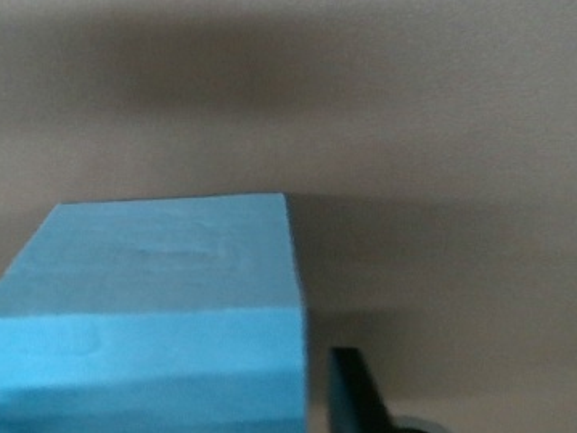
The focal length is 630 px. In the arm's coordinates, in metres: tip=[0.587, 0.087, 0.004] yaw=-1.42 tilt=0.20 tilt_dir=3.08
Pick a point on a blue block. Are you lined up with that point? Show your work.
Blue block: at (145, 361)
Going straight down, the gripper lands at: (184, 357)
Error right in the picture ≈ 0.000 m
Error up in the picture ≈ 0.039 m
Picture right, in the arm's axes = (cos(yaw), sin(yaw)) = (cos(-1.42), sin(-1.42)) = (0.150, -0.989)
Picture up, in the arm's axes = (-sin(yaw), cos(yaw)) = (0.989, 0.150)
Move = error right × picture right + error up × picture up = 0.000 × (0.150, -0.989) + 0.039 × (0.989, 0.150) = (0.039, 0.006) m
New position = tip + move = (0.587, 0.087) + (0.039, 0.006) = (0.626, 0.093) m
Distance to move = √(0.039² + 0.006²) = 0.039 m
Lined up (within 0.02 m)? 0.039 ≥ 0.02, so no
